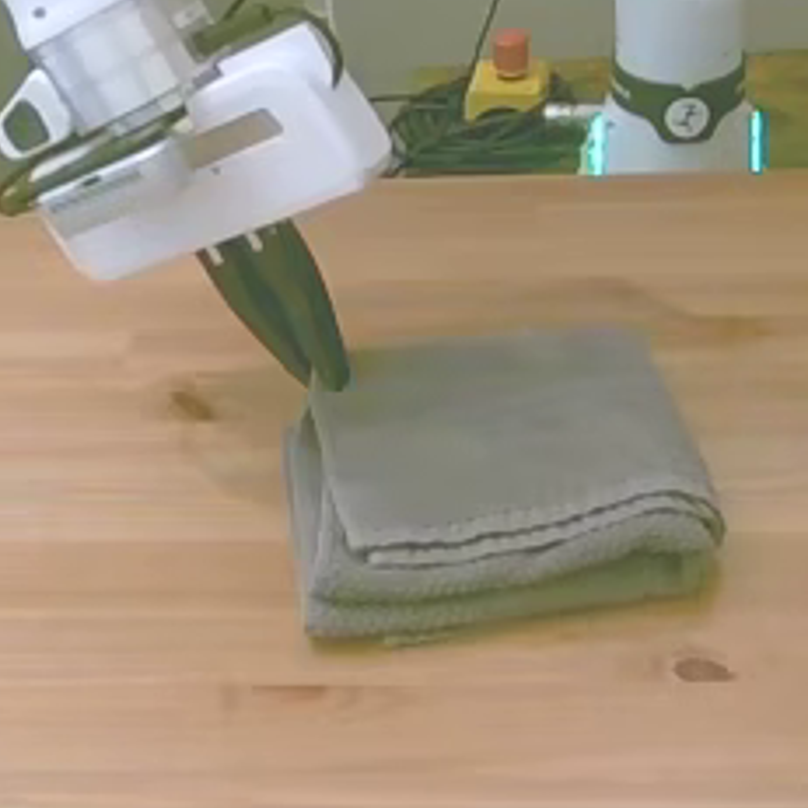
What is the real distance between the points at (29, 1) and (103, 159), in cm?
9.4
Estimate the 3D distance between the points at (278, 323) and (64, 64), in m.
0.18
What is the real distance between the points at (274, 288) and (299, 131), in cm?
10.2
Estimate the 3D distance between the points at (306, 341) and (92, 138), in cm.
14.9
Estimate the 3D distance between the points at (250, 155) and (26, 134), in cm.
12.1
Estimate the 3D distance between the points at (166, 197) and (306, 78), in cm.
11.3
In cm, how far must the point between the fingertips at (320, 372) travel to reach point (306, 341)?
3.0
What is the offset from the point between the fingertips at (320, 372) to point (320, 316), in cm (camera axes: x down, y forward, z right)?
-3.1, -1.8, 0.2
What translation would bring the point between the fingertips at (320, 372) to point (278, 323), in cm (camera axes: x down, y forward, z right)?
-2.7, -1.1, -2.1
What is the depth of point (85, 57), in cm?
63.2
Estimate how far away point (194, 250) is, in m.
0.71
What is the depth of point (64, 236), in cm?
73.1
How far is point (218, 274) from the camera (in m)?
0.71
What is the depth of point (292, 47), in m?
0.63
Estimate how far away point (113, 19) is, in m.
0.63
